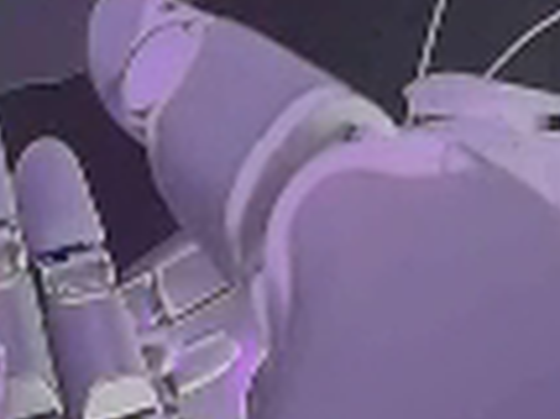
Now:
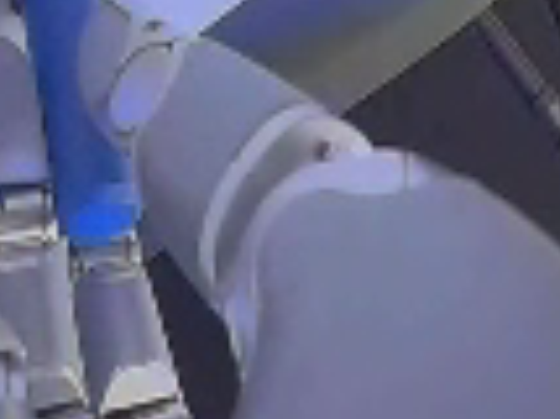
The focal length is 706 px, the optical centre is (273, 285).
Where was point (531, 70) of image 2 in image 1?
out of view
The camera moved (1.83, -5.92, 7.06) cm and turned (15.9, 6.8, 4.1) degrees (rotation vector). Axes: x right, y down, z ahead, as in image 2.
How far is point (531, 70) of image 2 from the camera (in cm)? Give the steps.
Match in image 1: out of view, so can't triangulate
Depth by eye ≈ 65.5 cm
